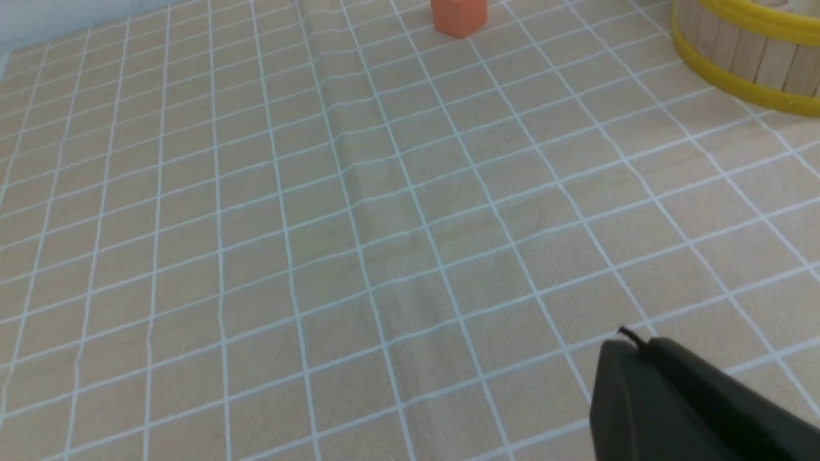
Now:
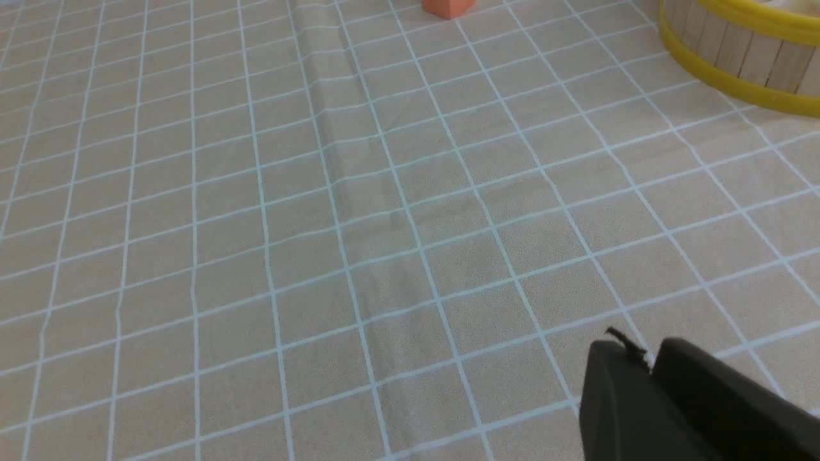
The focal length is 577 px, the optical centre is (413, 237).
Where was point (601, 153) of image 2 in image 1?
[619, 165]
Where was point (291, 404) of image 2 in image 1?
[319, 428]
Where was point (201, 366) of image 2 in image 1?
[230, 392]
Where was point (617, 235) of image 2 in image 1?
[638, 247]
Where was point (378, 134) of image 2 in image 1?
[395, 155]
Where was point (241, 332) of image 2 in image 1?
[268, 357]
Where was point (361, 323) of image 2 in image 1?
[385, 344]
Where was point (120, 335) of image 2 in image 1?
[151, 364]
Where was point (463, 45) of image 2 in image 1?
[476, 63]
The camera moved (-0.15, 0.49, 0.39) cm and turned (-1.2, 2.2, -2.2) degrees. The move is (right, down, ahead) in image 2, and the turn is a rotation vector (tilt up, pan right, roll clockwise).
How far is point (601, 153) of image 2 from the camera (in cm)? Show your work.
Match in image 1: (619, 165)
Lens distortion: small
Corrected for the turn = (619, 165) rotated by (1.2, -2.2, 2.2) degrees = (598, 161)
Disparity in y = 161 - 153 = 8 px, too small to triangulate
Depth ~ 39.1 cm
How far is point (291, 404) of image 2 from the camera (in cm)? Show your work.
Match in image 1: (319, 428)
Lens distortion: small
Corrected for the turn = (319, 428) rotated by (1.2, -2.2, 2.2) degrees = (290, 412)
Disparity in y = 412 - 404 = 8 px, too small to triangulate
Depth ~ 31.1 cm
